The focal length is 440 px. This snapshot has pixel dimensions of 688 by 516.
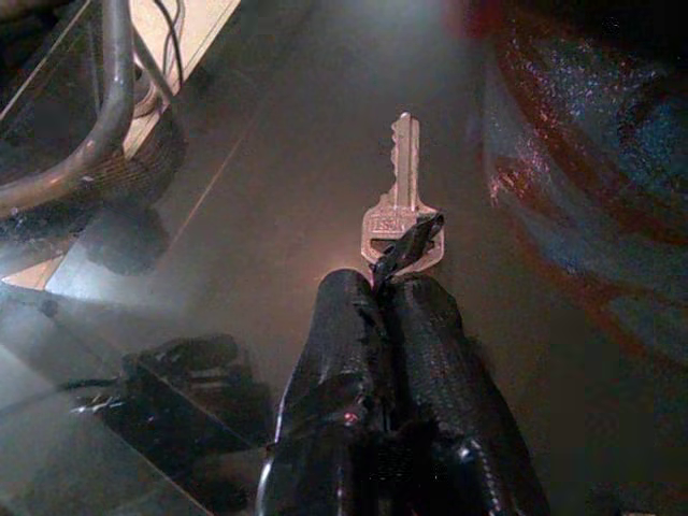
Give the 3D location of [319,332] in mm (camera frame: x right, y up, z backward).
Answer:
(-4, -13, -73)

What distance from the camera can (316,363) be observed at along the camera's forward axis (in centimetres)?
6.6

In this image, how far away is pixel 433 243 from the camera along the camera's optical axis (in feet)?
0.366

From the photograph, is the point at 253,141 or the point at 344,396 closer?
the point at 344,396

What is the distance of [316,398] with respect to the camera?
2.39 inches

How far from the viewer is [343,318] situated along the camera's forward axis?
2.87 inches

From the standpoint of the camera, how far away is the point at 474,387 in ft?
0.208

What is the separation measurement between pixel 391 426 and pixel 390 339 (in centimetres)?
1.7

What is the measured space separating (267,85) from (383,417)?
0.579ft

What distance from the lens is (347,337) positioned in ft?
0.224

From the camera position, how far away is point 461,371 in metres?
0.065

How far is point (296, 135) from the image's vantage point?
182 mm

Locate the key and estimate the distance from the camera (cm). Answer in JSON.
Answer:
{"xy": [402, 210], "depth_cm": 12.6}

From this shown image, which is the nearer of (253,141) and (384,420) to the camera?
(384,420)

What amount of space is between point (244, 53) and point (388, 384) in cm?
19.6

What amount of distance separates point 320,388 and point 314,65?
0.170m

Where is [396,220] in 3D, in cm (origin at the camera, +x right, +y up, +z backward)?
(1.5, 1.0, -12.2)

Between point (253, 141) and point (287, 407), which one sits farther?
point (253, 141)
